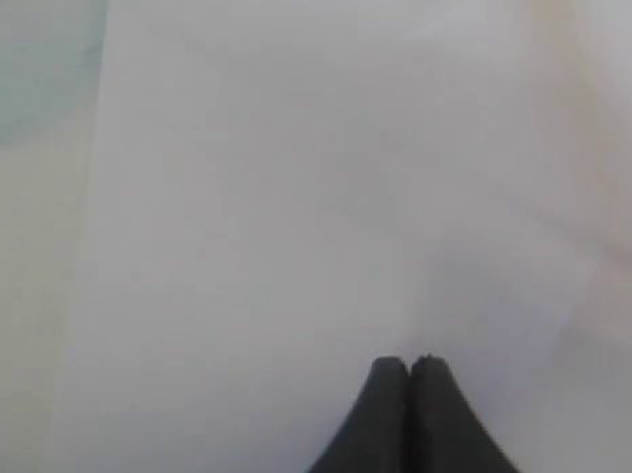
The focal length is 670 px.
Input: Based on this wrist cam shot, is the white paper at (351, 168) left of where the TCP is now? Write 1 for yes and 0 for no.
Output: 1
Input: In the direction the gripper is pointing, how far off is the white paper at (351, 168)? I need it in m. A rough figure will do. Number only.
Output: 0.04
